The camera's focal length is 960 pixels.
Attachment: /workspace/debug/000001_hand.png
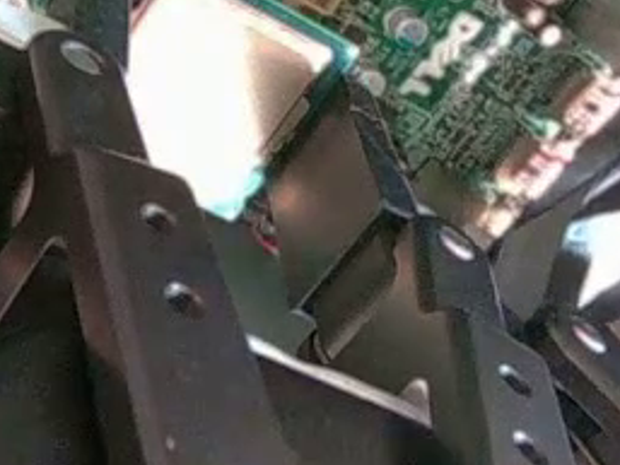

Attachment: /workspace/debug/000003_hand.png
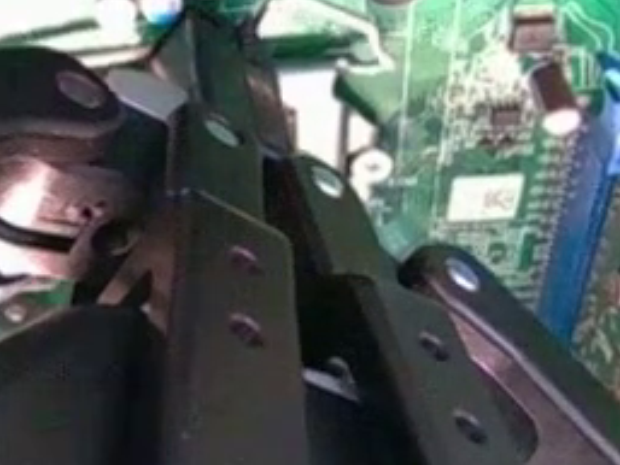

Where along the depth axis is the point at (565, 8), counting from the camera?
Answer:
Around 163 mm
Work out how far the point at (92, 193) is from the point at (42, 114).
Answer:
Around 13 mm
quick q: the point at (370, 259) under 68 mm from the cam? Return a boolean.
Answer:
False
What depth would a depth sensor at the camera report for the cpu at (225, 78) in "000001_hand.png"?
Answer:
Around 147 mm
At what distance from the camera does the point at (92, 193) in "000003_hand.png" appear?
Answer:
Around 110 mm
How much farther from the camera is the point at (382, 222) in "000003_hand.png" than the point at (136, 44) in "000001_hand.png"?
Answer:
53 mm
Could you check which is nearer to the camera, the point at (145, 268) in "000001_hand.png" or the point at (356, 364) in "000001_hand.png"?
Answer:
The point at (145, 268) in "000001_hand.png"
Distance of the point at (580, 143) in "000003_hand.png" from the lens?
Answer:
Around 182 mm
